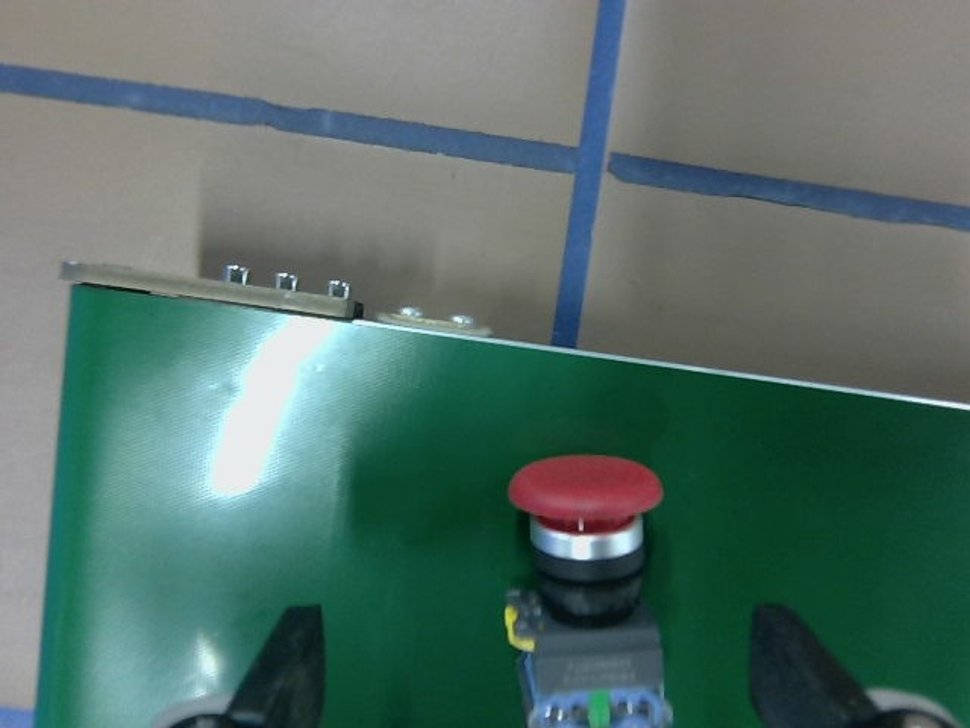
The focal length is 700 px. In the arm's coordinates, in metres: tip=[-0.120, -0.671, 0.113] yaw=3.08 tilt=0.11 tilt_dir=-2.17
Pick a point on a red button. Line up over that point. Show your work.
Red button: pixel (570, 489)
Going straight down, the gripper lands at: (525, 564)
Offset right in the picture ≈ 0.012 m
Offset up in the picture ≈ 0.023 m
Picture right, in the arm's axes = (cos(yaw), sin(yaw)) = (cos(3.08), sin(3.08)) = (-0.998, 0.062)
Picture up, in the arm's axes = (-sin(yaw), cos(yaw)) = (-0.062, -0.998)
Move = offset right × picture right + offset up × picture up = 0.012 × (-0.998, 0.062) + 0.023 × (-0.062, -0.998) = (-0.013, -0.022) m
New position = tip + move = (-0.120, -0.671) + (-0.013, -0.022) = (-0.133, -0.693) m
Length of the move = √((-0.013)² + (-0.022)²) = 0.026 m
Lined up to begin with (within 0.02 m)? 0.026 ≥ 0.02, so no
